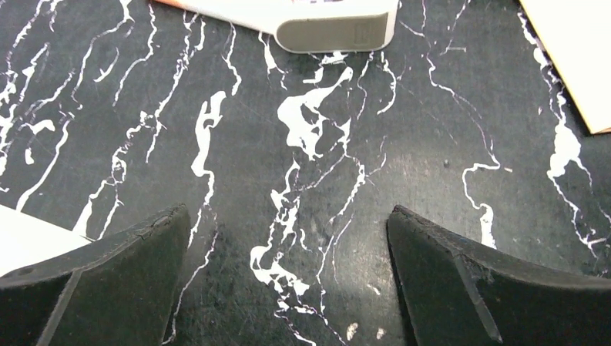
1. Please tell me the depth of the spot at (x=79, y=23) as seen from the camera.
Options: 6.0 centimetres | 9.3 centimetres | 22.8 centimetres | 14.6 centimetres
22.8 centimetres
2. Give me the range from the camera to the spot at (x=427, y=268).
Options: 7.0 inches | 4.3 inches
4.3 inches
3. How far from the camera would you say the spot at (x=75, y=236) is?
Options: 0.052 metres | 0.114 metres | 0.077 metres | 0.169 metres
0.169 metres
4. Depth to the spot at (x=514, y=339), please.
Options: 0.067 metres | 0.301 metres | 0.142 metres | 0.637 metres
0.067 metres
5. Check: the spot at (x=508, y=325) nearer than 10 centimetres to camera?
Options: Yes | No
Yes
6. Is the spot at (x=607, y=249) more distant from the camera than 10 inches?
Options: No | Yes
No
